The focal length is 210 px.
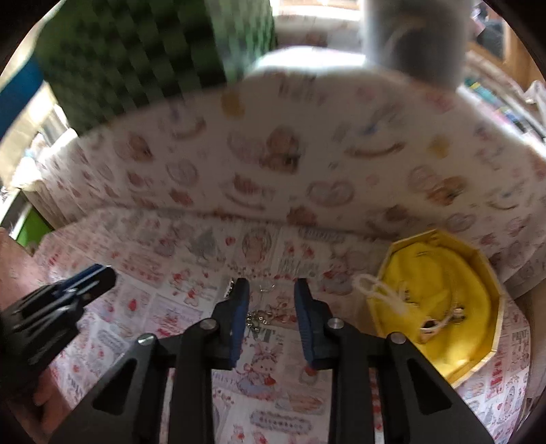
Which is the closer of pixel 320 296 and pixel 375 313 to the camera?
pixel 375 313

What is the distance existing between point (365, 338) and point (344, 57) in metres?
0.164

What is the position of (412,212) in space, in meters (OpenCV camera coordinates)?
(0.117, -0.015, 0.146)

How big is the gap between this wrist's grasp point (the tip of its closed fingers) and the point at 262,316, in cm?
4.2

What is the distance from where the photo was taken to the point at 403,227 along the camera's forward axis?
163 millimetres

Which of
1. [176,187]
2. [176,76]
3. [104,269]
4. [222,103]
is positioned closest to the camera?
[176,76]

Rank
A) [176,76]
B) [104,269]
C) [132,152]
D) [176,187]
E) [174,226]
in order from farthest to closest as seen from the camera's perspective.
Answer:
[174,226]
[176,187]
[132,152]
[104,269]
[176,76]

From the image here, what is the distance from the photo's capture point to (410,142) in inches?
3.91

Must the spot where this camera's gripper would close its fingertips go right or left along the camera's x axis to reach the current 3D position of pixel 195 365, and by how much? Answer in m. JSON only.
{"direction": "left", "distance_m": 0.026}

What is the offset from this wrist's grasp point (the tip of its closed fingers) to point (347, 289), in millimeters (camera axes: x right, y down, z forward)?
(62, 13, 32)

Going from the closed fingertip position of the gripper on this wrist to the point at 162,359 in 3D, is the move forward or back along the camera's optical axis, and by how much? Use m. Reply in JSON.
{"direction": "back", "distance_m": 0.068}

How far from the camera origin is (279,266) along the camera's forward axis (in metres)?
0.180

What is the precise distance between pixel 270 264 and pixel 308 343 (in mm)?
109

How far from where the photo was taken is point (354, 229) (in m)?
0.183

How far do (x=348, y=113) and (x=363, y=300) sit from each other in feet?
0.453

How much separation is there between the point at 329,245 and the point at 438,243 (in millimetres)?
102

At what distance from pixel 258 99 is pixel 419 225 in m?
0.165

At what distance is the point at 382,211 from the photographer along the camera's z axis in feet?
0.509

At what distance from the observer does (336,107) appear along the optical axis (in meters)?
0.098

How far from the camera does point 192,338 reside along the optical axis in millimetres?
67

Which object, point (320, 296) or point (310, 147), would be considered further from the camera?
point (320, 296)

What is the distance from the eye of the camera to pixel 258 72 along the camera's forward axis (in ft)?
0.307

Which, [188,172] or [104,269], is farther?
[188,172]

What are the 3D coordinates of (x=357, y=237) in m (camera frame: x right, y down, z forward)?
(0.080, 0.007, 0.185)

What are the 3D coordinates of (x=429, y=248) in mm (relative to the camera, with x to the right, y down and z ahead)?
(129, 15, 136)

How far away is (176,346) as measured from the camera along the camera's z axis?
67 mm

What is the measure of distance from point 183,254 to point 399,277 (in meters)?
0.198
